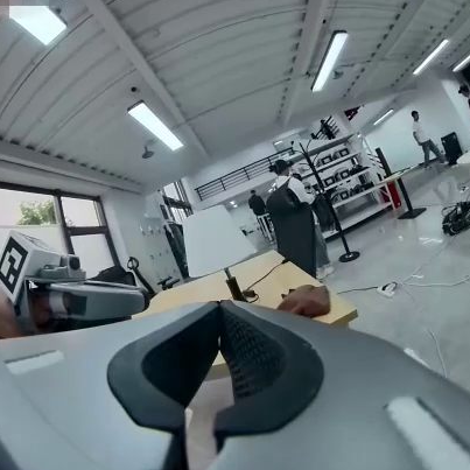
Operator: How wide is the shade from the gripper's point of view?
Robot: About 0.163 meters.
